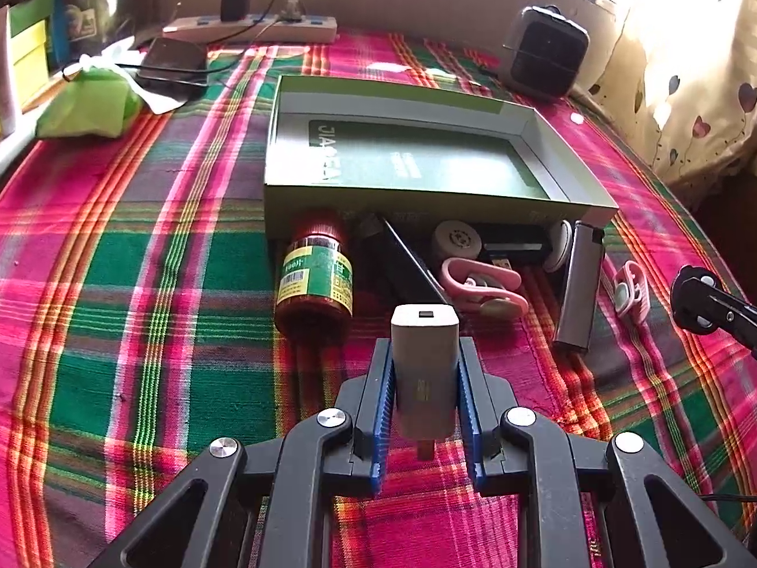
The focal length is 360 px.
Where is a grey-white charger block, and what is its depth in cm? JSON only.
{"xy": [425, 327], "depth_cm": 9.5}
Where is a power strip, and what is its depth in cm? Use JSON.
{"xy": [249, 29], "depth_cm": 36.5}
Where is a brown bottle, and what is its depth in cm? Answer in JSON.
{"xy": [315, 275], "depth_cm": 13.4}
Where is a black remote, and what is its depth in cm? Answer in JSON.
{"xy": [411, 269], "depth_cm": 15.8}
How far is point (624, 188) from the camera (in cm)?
35.6
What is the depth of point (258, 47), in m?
0.363
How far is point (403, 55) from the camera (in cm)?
44.9
